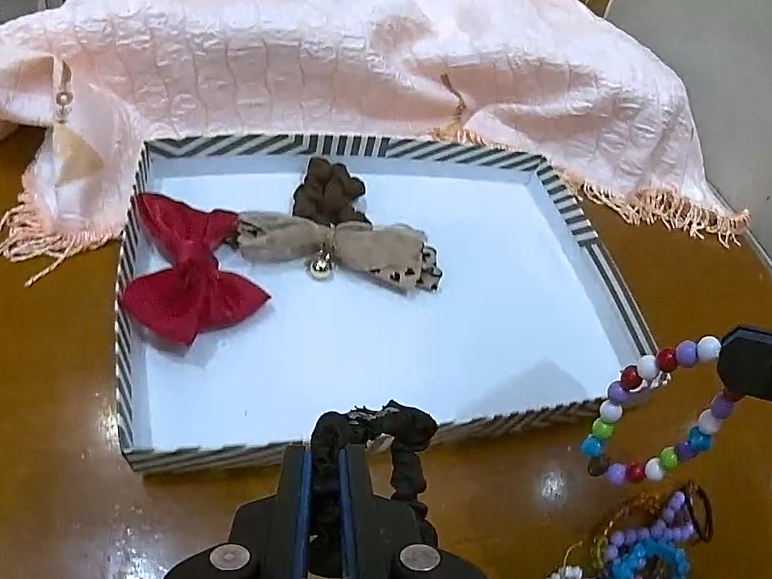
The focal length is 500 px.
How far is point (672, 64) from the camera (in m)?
0.524
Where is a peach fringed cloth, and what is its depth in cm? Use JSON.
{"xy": [279, 14], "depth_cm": 32.1}
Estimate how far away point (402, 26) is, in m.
0.378
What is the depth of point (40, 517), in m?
0.211
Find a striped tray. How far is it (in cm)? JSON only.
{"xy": [530, 320], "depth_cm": 32.5}
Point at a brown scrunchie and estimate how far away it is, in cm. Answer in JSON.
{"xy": [324, 200], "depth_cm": 33.2}
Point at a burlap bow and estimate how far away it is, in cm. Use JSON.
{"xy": [396, 255], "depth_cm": 30.6}
